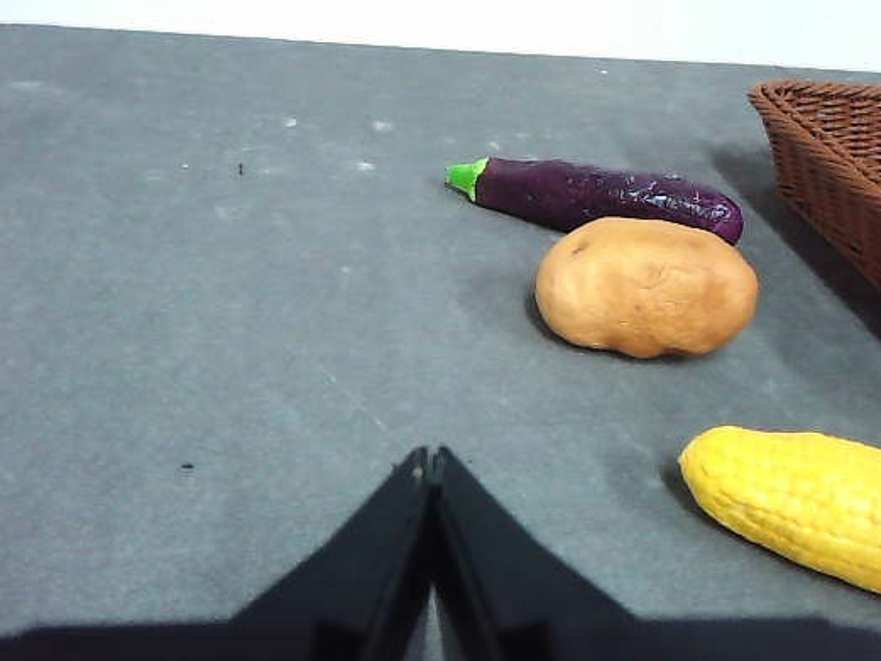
Q1. If this photo were printed on thin paper and viewed from the printed side, on which side would the potato be: right or left?
A1. right

Q2. If a second camera were placed far out along the first camera's view direction, facing back at it, which object would it see as more distant, the eggplant or the corn?
A2. the corn

Q3. Suppose someone exchanges the positions of the corn and the potato; where would the corn sit relative to the potato in the photo, right or left?
A3. left

Q4. If you crop this photo a little at a time from the top edge, which of the eggplant or the corn gets cut off first?
A4. the eggplant

Q5. If a card slides sideways across the lens and the corn is still visible after the eggplant is hidden, which side did the card come from, left or right?
A5. left

Q6. If this were one lens of a stereo pair, which would show the larger disparity between left and right images: the eggplant or the corn?
A6. the corn

